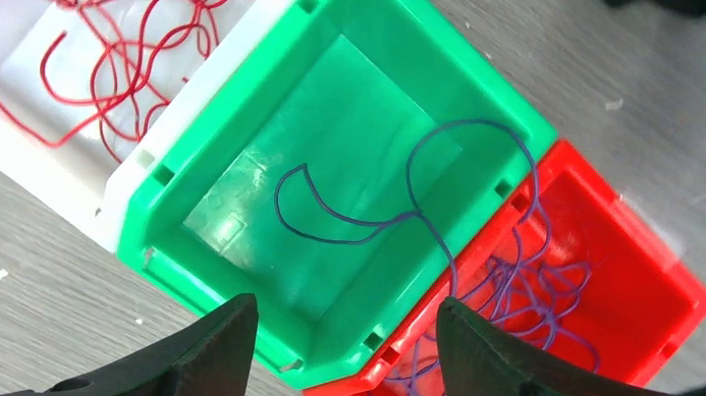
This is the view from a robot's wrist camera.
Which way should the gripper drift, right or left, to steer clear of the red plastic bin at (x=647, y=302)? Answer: Left
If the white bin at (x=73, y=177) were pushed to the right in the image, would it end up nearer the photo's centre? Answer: Yes
